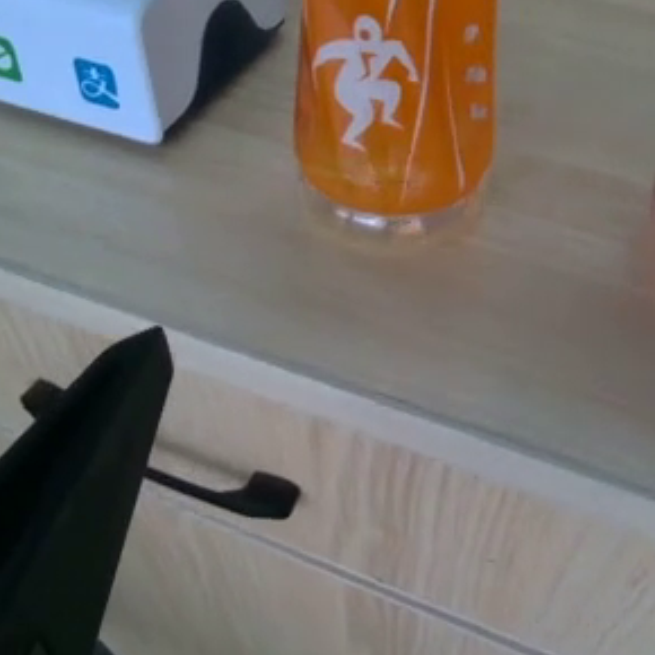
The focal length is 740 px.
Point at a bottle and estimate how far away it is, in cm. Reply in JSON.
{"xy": [398, 28], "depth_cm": 20.3}
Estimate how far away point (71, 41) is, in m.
0.272
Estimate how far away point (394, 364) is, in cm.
24.6
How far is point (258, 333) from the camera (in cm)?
25.3
